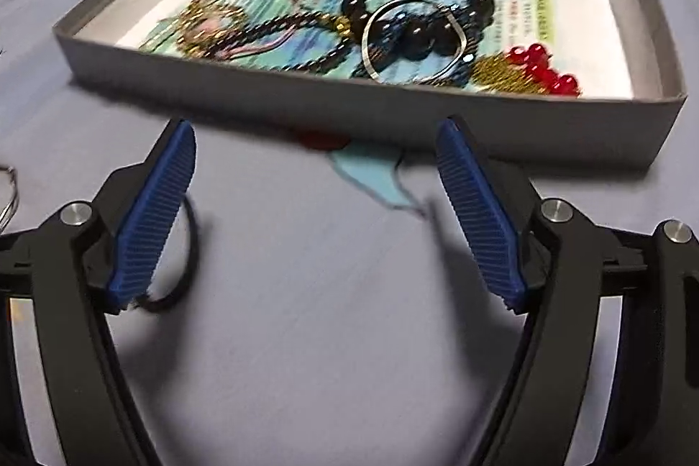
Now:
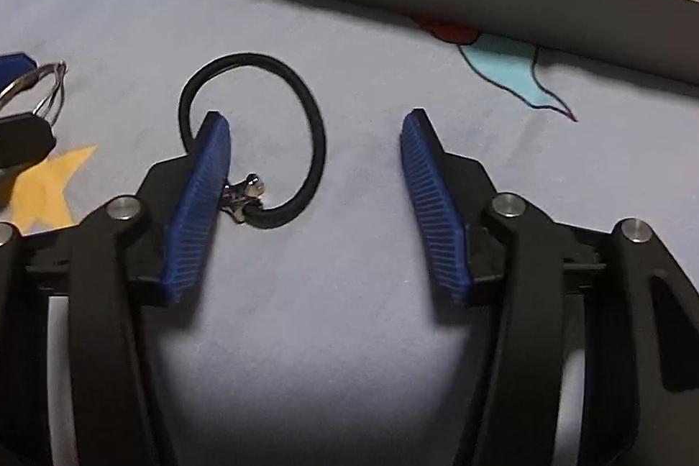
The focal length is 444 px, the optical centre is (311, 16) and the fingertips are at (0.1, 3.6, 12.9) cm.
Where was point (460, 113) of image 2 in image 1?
[319, 216]
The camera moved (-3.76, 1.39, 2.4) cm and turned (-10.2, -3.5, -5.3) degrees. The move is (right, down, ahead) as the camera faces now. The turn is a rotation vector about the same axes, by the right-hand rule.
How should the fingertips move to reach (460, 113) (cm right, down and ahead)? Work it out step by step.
In image 1: (319, 216)
Lens distortion: too large to triangulate
Depth ≈ 12.2 cm
Right of the camera ≈ 4.3 cm
Down from the camera ≈ 2.8 cm
Offset = (right, down, depth) - fingertips = (4.3, 2.8, 12.2) - (0.1, 3.6, 12.9) = (4.2, -0.8, -0.7) cm
If I closed now, would that point be between the fingertips? maybe
